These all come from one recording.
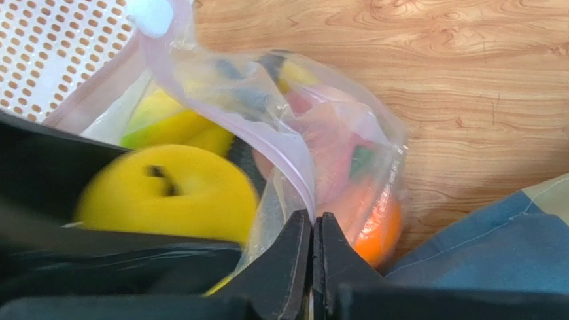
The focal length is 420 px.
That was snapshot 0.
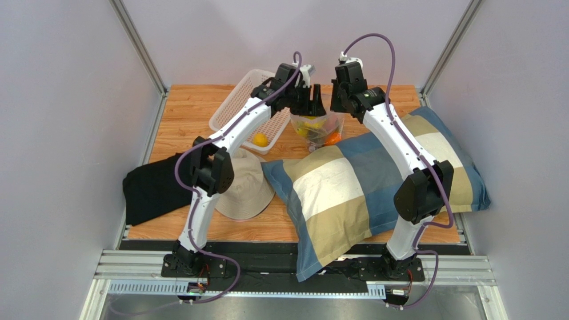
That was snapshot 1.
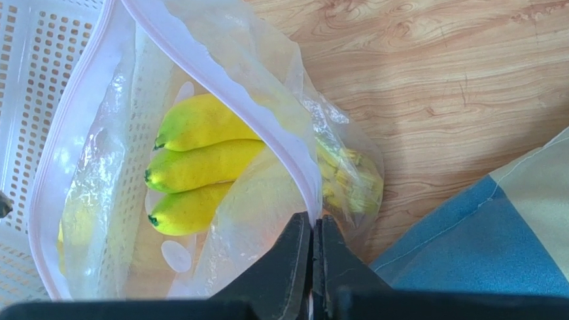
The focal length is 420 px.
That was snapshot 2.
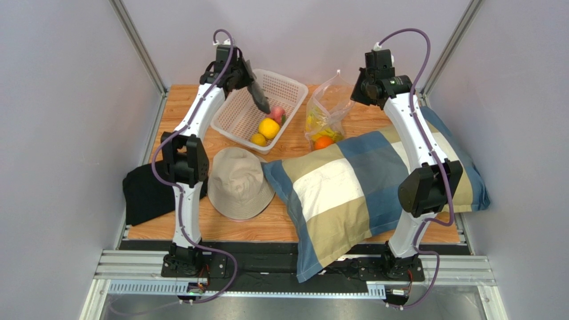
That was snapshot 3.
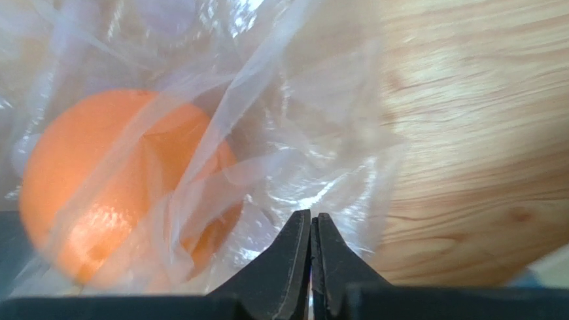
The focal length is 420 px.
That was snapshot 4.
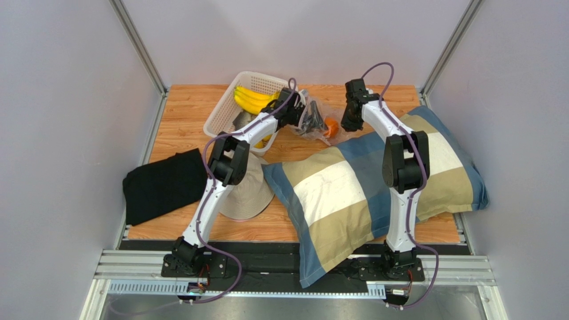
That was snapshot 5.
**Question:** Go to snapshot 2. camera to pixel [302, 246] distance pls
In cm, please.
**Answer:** 10.9

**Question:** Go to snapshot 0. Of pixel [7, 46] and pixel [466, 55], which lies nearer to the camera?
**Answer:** pixel [466, 55]

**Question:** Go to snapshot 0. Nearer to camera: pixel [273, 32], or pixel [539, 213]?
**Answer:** pixel [539, 213]

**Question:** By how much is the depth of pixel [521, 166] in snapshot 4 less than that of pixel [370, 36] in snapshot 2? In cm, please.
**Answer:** 19.8

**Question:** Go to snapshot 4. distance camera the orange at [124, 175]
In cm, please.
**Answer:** 15.5

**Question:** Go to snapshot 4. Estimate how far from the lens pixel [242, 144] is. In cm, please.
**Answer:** 18.6

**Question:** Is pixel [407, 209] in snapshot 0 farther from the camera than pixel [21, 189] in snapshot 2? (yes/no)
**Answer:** no

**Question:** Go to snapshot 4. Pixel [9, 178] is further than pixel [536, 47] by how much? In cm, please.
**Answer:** 5.8

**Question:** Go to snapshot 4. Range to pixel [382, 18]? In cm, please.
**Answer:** 16.3

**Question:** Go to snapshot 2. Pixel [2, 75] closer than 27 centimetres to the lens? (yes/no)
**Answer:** no

